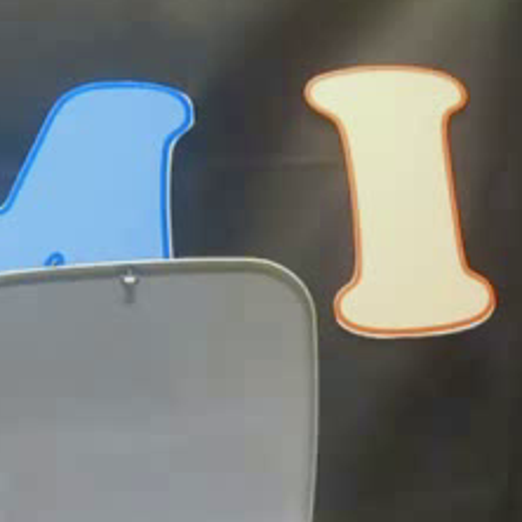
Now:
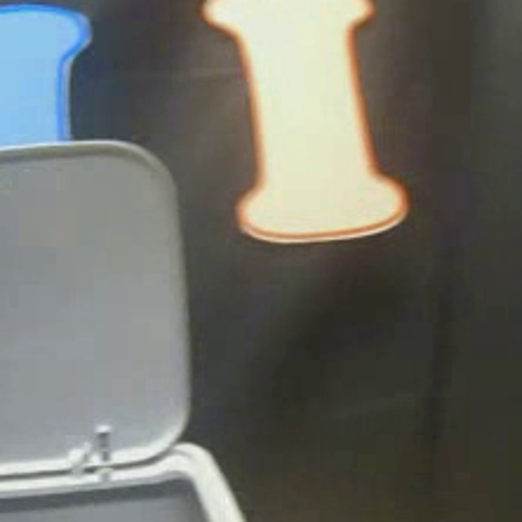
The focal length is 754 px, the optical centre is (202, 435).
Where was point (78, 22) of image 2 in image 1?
[183, 101]
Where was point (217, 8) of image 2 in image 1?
[318, 91]
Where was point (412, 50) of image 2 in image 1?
[501, 138]
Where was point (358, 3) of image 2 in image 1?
[453, 90]
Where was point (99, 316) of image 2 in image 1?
[230, 429]
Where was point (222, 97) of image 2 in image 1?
[321, 185]
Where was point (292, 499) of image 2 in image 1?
out of view
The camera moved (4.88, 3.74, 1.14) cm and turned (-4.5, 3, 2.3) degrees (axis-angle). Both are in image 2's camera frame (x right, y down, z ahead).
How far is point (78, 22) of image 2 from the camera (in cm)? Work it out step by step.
Same point in image 1: (183, 101)
Lens distortion: too large to triangulate
Estimated depth ~ 59.2 cm
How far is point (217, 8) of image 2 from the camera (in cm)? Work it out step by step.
Same point in image 1: (318, 91)
Lens distortion: too large to triangulate
Estimated depth ~ 62.3 cm
